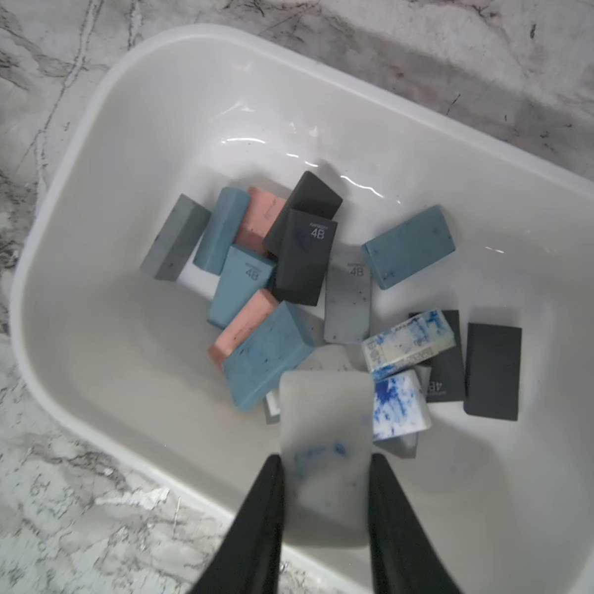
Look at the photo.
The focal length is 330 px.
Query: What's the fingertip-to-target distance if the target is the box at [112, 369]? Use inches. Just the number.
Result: 4.8
